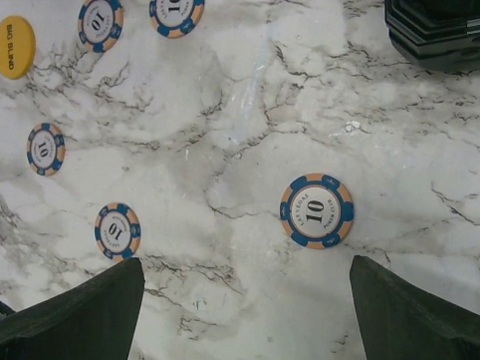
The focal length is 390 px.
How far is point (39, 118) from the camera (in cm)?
29.9
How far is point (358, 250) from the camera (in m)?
0.202
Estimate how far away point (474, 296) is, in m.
0.180
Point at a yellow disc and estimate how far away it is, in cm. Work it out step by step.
Location: (13, 44)
Edge pixels: (14, 16), (14, 79)
Size in pixels = 79 − 16 = 63 px
True size ≈ 4.8 cm
Distance from the camera = focal length × true size ÷ size in pixels = 390 × 4.8 ÷ 63 = 29.7 cm
